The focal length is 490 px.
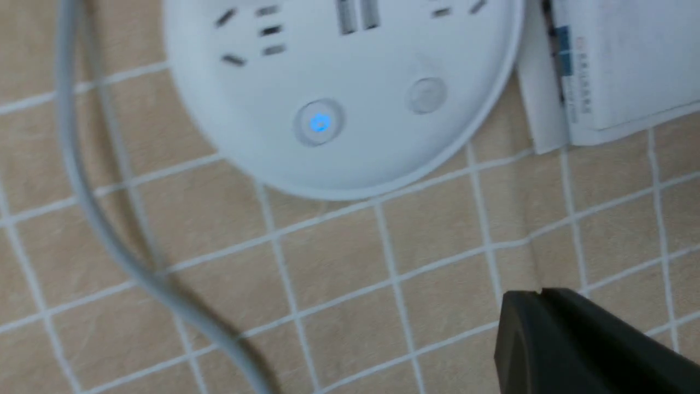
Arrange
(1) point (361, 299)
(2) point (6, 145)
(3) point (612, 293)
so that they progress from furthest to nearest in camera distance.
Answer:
(3) point (612, 293) → (1) point (361, 299) → (2) point (6, 145)

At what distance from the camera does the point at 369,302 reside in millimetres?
238

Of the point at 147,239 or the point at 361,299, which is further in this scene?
the point at 361,299

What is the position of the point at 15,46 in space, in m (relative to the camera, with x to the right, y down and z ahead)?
(-0.128, -0.060, 0.188)

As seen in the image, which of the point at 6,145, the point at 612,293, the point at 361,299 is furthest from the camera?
the point at 612,293

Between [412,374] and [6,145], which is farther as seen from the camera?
[412,374]

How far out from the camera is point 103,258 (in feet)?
0.684

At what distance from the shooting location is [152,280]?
20.7 cm

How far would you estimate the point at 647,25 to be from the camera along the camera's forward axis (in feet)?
0.677

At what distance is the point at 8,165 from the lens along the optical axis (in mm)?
195

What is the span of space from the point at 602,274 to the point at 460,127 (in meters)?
0.129

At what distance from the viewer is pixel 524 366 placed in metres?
0.096

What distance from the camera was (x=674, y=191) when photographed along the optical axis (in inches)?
10.45

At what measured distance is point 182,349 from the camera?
222 millimetres

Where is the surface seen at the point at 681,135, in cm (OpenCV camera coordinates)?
(17.3, -3.6, 26.0)

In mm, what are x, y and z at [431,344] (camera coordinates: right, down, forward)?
(40, 71, 249)

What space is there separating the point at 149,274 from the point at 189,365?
48 mm

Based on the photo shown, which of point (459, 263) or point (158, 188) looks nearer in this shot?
point (158, 188)

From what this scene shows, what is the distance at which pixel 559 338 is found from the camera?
95 mm

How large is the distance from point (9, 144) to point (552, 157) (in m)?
0.239

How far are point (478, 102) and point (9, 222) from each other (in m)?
0.195

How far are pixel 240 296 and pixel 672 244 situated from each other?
231 millimetres

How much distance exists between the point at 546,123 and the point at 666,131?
7.7 centimetres
